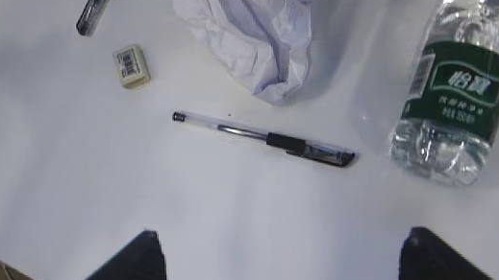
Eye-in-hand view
What is the distance that the fingertips are from the bottle near (464, 85) in inches? No need to be exact.
Answer:
It's 8 inches.
